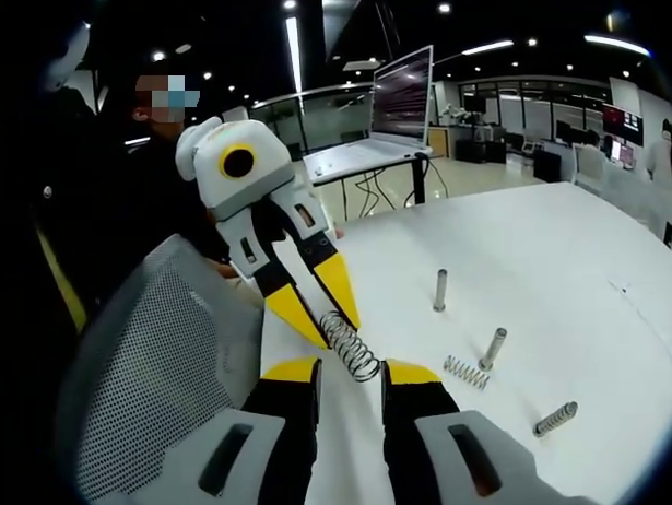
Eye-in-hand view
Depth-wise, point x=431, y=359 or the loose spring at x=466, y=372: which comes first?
the loose spring at x=466, y=372
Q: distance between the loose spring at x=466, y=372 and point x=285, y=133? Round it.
6.4 m
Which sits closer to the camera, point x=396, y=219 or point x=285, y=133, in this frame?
point x=396, y=219
